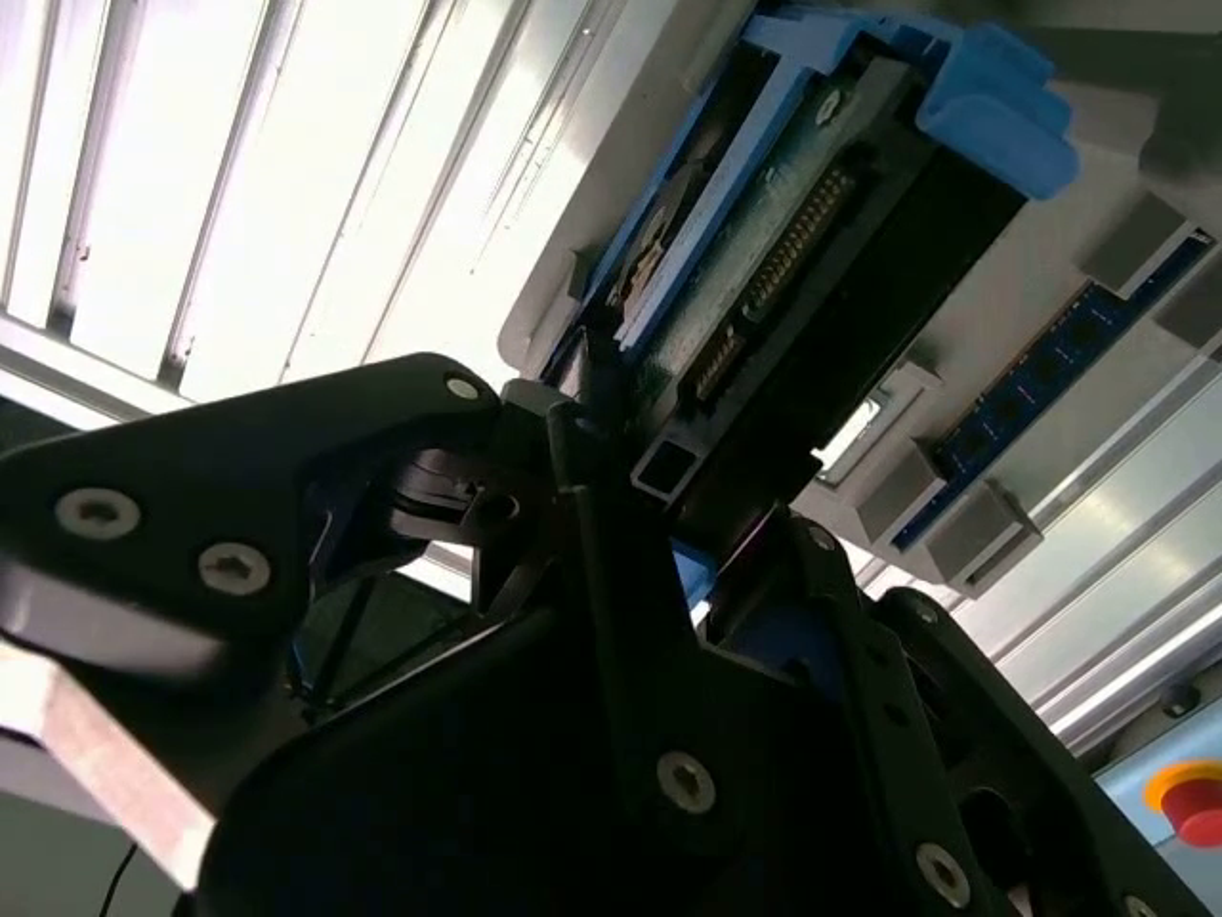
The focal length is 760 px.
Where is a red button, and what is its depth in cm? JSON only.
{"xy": [1190, 803], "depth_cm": 31.9}
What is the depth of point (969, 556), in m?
0.278
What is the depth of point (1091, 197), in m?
0.227
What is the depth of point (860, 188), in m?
0.096
